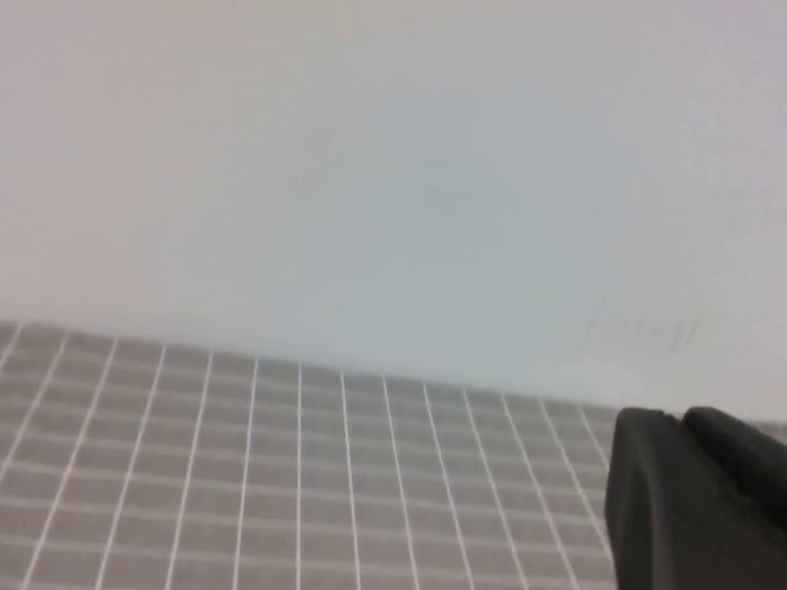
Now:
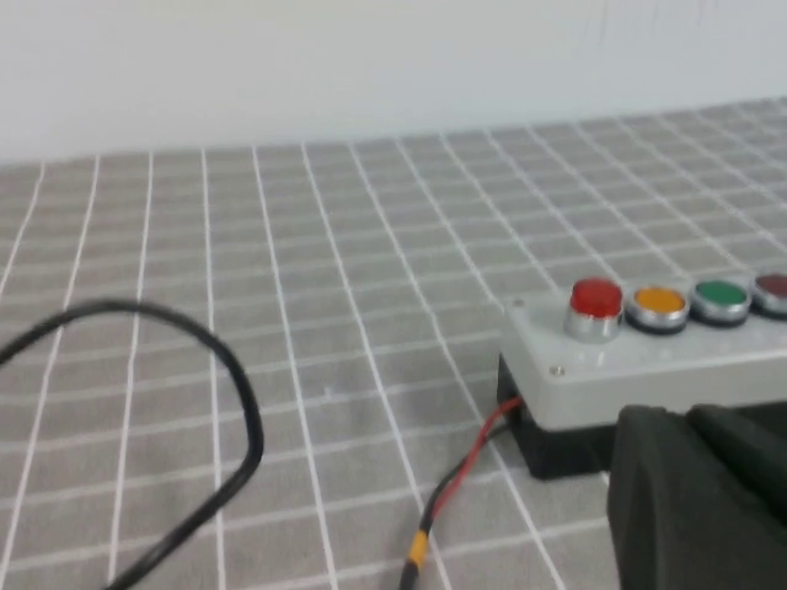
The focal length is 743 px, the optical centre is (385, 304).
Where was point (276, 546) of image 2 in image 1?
out of view
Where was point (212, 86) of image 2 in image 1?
[236, 302]
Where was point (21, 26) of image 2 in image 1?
[83, 223]
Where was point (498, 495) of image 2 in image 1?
out of view
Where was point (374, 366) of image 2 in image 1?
out of view
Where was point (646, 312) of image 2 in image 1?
out of view
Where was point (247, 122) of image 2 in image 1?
[259, 335]
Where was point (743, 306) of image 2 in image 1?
out of view
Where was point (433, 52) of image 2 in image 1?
[437, 318]
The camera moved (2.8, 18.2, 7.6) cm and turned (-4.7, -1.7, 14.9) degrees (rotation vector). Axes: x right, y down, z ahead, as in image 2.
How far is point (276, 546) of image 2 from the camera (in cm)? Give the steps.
In image 1: out of view, so can't triangulate
Depth ≈ 35.1 cm
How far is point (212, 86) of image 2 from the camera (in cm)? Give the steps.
In image 1: (236, 302)
Lens distortion: small
Corrected for the turn = (236, 302) rotated by (4.7, 1.7, -14.9) degrees = (255, 277)
Disparity in y = 277 − 86 = 191 px
Pixels from centre = 277 − 304 = -27 px
Depth = (focal length × move down − pixels from centre × move ahead) / disparity = (743 × 18.2 − (-27) × 7.6) / 191 = (13522.6 − (-205.2)) / 191 = 13727.8 / 191 = 71.9 cm
